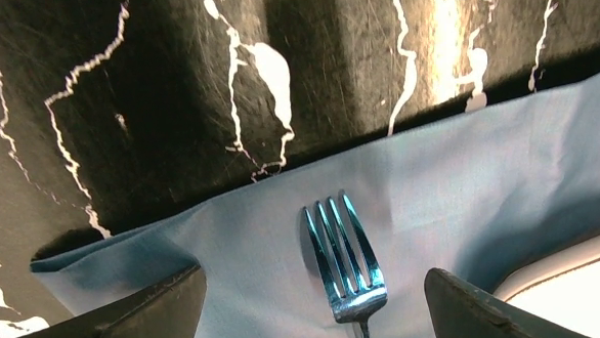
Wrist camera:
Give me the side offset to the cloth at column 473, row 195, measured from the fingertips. About 68 mm to the right, I think.
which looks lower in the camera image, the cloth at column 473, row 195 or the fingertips In the camera image, the fingertips appear lower than the cloth at column 473, row 195.
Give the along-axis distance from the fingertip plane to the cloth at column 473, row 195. 36 mm.
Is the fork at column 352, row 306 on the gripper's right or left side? Right, no doubt.
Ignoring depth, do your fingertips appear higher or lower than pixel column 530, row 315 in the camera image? In the camera image, the fingertips appear higher than pixel column 530, row 315.
